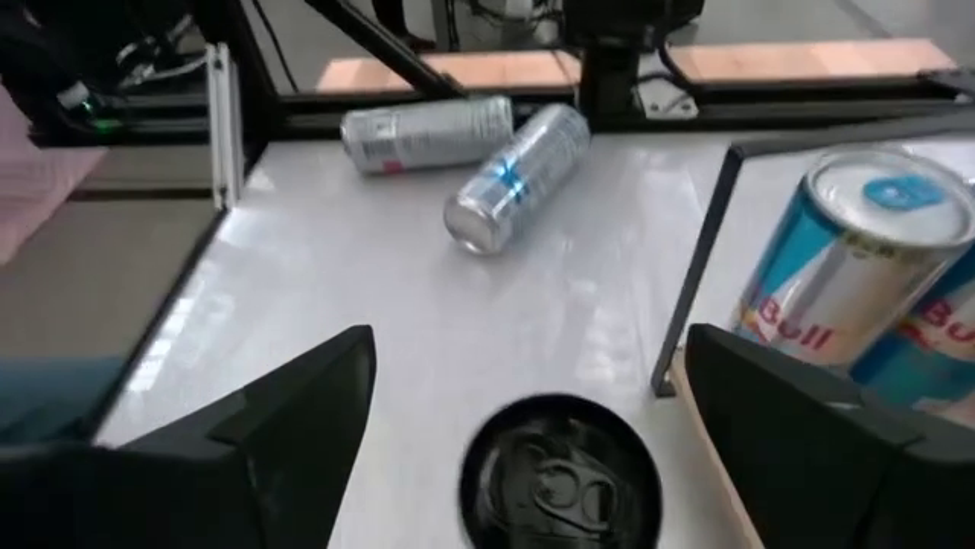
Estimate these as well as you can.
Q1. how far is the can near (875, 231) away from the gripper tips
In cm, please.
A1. The fingertips are 12.9 cm from the can near (875, 231).

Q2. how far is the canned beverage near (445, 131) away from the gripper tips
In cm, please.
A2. The fingertips are 37.5 cm from the canned beverage near (445, 131).

